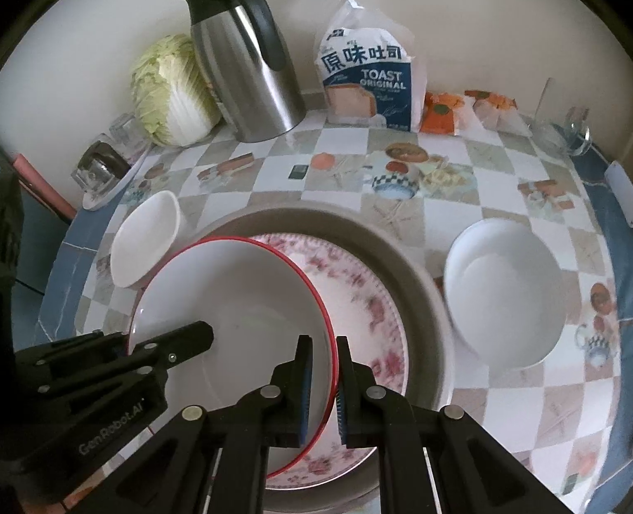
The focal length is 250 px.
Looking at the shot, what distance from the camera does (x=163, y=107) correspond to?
0.951ft

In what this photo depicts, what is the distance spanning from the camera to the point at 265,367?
14.3cm

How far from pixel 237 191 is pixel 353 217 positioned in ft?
0.611

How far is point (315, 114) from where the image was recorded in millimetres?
361

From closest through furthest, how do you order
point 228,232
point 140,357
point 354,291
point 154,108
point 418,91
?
point 140,357, point 354,291, point 228,232, point 418,91, point 154,108

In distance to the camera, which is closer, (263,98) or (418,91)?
(418,91)

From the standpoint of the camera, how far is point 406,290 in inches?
6.42

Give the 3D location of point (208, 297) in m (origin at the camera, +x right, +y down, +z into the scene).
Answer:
(-0.068, 0.025, 0.149)

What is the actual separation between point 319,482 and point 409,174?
0.979ft

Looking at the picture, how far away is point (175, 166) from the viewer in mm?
380

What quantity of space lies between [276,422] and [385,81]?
32.4cm

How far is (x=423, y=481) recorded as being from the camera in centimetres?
3.7

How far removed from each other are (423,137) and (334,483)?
37.7 cm

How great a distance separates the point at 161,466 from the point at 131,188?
51.5 cm

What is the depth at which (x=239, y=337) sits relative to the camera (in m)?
0.154

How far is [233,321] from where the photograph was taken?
0.515 feet

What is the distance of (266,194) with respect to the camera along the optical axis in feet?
0.962

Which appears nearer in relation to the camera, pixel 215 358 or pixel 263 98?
pixel 215 358

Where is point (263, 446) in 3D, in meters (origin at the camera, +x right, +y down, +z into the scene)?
(-0.015, 0.053, 0.055)

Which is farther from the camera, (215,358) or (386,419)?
(215,358)

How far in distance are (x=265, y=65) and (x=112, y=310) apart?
397 mm

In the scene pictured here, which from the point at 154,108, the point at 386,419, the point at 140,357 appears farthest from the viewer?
the point at 154,108

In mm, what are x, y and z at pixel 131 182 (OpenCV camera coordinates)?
(-380, -161, 403)
